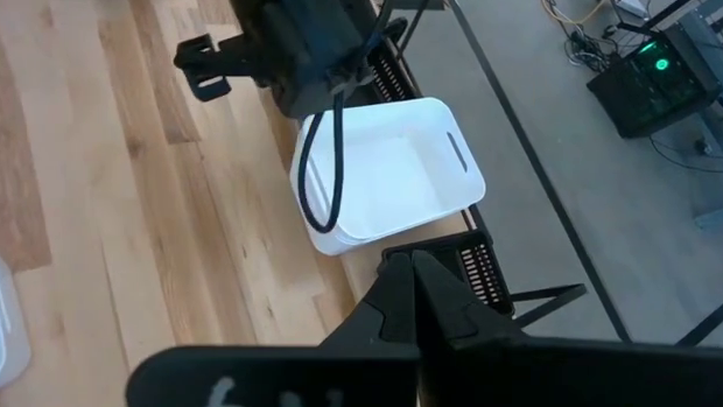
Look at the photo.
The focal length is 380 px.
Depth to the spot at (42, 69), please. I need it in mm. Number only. 457
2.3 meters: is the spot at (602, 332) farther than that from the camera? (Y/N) N.
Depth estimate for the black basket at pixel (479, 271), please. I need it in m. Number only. 0.523
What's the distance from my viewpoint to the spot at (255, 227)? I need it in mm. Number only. 482
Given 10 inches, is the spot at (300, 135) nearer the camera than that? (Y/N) N.
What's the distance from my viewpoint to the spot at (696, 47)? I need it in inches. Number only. 83.8
